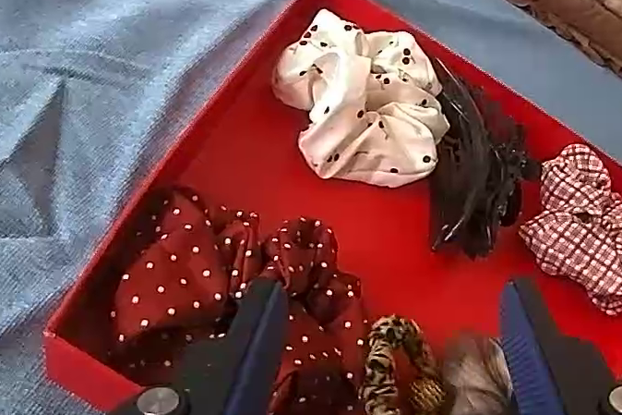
A person stands opposite the camera, facing it. Is 'reach left from the maroon dotted scrunchie seen at (215, 274)' the right advice for getting the red checked scrunchie seen at (585, 225)?

yes

If the picture were mirrored horizontally, on which side of the white dotted scrunchie seen at (363, 105) would the furry grey-brown scrunchie seen at (475, 411) show up, right or left?

left

Between the claim that the furry grey-brown scrunchie seen at (475, 411) is further left than the maroon dotted scrunchie seen at (215, 274) and the claim that the maroon dotted scrunchie seen at (215, 274) is further left than the furry grey-brown scrunchie seen at (475, 411), which is mistaken, the first claim or the second claim?

the first claim

Along the image's horizontal, which way should someone push the white dotted scrunchie seen at (363, 105) to move it toward the red checked scrunchie seen at (585, 225), right or left?

right

Measuring distance in pixels from the image's bottom edge, which of the furry grey-brown scrunchie seen at (475, 411) or the white dotted scrunchie seen at (363, 105) is farther?

the white dotted scrunchie

In a Cartesian frame with y pointing up over the image, would subtracting the y of the white dotted scrunchie seen at (363, 105) from the y of the furry grey-brown scrunchie seen at (475, 411) give a negative or positive number?

negative

